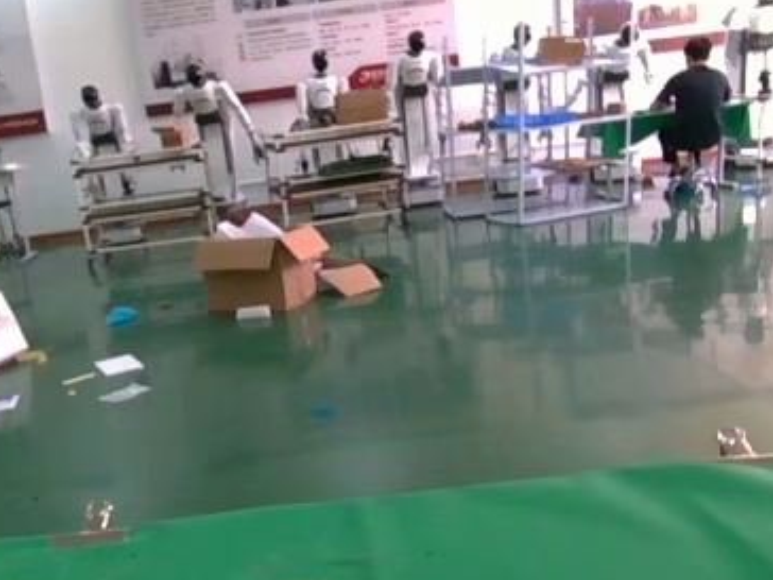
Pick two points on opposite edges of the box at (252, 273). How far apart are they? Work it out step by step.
Real size ≈ 57.1 cm
Opposite edges: (204, 280), (314, 266)
Size in the image = √((314 − 204)² + (280 − 266)²) = 111 px
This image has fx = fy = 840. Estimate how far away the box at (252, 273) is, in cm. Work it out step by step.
Depth = focal length × real size ÷ size in the image = 840 × 57.1 ÷ 111 = 432.1 cm
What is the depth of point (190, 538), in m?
0.729
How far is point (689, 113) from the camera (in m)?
4.754
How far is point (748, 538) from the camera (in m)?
0.617
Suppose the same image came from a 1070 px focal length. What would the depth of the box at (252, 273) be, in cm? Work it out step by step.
Depth = focal length × real size ÷ size in the image = 1070 × 57.1 ÷ 111 = 550.4 cm
